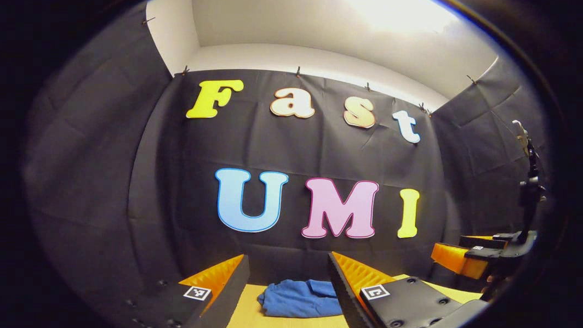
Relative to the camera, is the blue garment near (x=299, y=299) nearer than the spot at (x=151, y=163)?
Yep
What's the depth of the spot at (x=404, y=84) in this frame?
About 1381 millimetres from the camera.
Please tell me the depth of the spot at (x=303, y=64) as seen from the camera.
Roughly 1329 millimetres.
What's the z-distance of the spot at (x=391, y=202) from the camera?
770 millimetres, roughly.
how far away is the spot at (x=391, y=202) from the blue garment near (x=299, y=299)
Looks like 673 millimetres.
